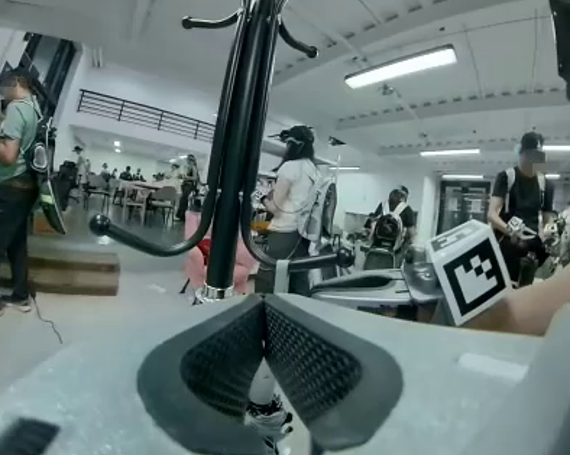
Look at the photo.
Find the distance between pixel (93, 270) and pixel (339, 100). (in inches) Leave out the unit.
162.2

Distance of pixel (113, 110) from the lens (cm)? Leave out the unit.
396.6

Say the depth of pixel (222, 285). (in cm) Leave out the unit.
25.2

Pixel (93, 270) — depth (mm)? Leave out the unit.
1918

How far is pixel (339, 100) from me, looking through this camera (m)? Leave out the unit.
3.085

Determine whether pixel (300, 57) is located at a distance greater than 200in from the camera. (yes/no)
no

